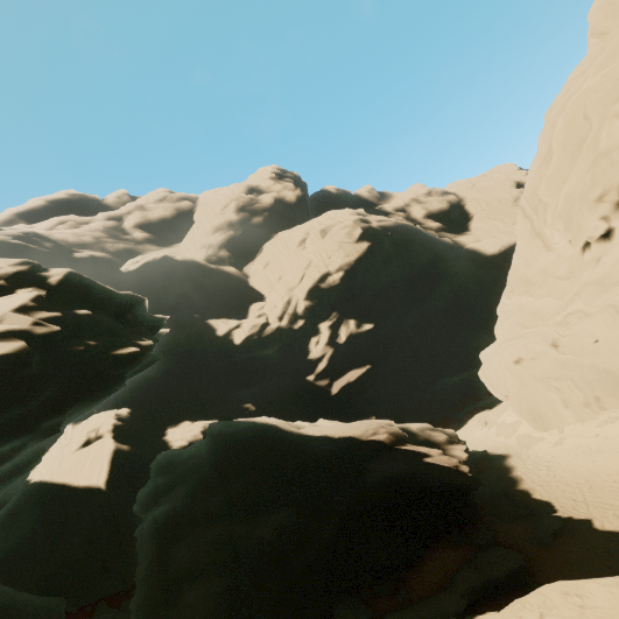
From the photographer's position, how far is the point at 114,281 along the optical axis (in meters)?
65.0

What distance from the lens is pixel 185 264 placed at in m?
66.5

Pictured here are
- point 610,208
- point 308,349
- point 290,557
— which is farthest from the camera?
point 308,349

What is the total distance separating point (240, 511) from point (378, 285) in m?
47.6

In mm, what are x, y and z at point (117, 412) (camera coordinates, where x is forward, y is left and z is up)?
(43026, 21765, -11725)

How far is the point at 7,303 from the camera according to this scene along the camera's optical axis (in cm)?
1276

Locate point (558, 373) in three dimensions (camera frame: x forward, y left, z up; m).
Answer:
(25.12, -17.40, -4.49)

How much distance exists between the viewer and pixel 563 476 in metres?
20.1

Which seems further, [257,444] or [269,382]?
[269,382]

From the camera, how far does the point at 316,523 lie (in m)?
16.5

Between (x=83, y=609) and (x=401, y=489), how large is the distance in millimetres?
27699

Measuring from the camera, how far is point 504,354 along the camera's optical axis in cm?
2910

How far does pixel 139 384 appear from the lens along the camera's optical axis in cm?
4930

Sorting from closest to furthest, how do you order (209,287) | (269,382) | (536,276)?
(536,276), (269,382), (209,287)

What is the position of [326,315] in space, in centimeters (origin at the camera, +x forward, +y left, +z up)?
(5771, -280, -99)

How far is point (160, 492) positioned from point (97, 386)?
524 inches

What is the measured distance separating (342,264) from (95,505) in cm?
4221

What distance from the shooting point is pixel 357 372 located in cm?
5392

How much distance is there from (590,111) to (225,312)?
54021 mm

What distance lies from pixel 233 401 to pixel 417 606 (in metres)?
36.6

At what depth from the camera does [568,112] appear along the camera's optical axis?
1000 inches

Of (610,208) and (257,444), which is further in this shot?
(610,208)

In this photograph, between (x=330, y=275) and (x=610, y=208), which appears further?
(x=330, y=275)
